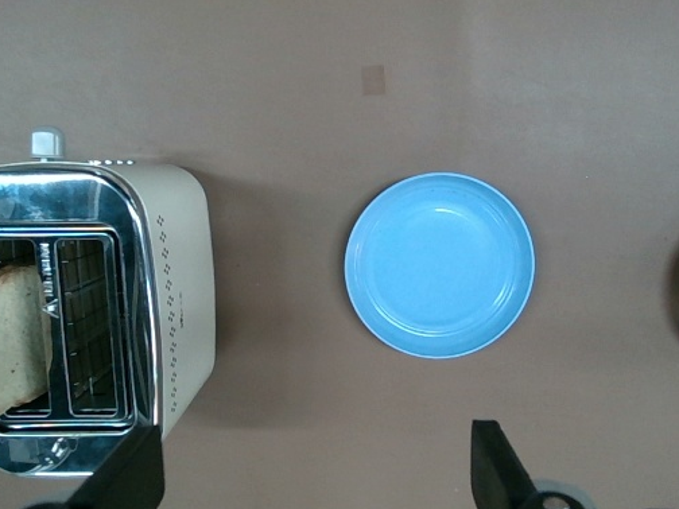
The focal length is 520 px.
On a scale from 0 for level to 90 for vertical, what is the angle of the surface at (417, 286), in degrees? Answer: 1
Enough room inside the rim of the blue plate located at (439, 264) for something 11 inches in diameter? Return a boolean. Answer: False
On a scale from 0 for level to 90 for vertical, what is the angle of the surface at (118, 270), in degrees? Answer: 5
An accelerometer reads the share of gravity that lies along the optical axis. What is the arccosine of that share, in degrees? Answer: 10
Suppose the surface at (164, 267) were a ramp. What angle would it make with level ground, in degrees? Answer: 88
